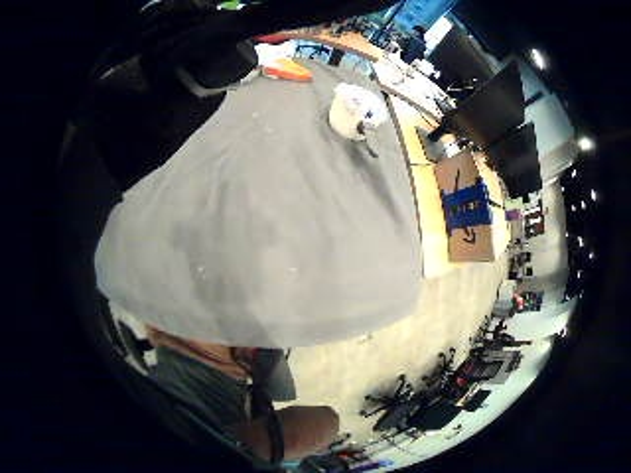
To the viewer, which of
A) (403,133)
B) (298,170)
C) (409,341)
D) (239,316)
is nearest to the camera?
(239,316)

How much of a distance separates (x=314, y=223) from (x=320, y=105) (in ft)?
0.995

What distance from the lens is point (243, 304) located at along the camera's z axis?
0.202 m

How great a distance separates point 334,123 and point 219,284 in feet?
1.269

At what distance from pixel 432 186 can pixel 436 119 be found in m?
0.638

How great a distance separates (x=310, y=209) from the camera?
26.8 centimetres

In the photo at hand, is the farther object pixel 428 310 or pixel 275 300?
pixel 428 310

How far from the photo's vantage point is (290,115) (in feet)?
0.983

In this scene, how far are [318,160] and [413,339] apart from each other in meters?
1.751

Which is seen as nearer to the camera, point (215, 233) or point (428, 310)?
point (215, 233)

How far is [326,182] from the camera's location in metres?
0.290

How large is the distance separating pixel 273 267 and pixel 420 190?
47.9 cm

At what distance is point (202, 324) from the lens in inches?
6.75

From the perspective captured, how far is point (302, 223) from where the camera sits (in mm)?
258

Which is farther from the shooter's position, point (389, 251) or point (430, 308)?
point (430, 308)

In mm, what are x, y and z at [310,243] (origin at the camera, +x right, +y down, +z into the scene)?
(-13, 47, 254)

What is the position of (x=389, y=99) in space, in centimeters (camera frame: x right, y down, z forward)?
(32.8, -53.9, 55.2)

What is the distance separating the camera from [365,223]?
294 mm

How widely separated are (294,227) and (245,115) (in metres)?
0.263

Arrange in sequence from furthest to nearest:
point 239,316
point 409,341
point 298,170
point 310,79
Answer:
point 409,341
point 310,79
point 298,170
point 239,316

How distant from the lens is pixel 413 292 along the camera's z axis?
0.291 metres

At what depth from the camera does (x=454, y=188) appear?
0.404 metres

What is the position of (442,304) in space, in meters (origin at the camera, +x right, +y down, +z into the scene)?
(1.347, 0.969, 1.186)
